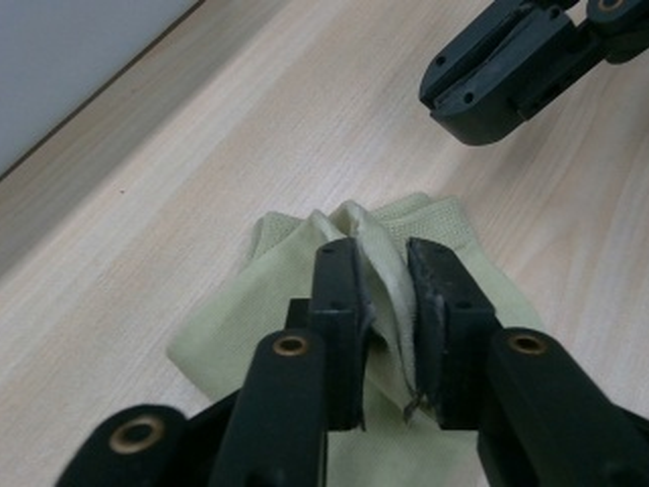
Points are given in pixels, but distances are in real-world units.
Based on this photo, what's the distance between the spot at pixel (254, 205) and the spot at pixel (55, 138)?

8.4 centimetres

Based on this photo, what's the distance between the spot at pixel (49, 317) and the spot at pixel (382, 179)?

12.4 centimetres

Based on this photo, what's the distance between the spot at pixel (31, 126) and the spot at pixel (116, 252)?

5.4 centimetres

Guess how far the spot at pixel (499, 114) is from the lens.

12.0 centimetres

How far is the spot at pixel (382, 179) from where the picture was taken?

16.7 centimetres

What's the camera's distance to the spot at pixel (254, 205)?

16.4 centimetres

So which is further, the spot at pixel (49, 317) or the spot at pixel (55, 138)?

The spot at pixel (55, 138)

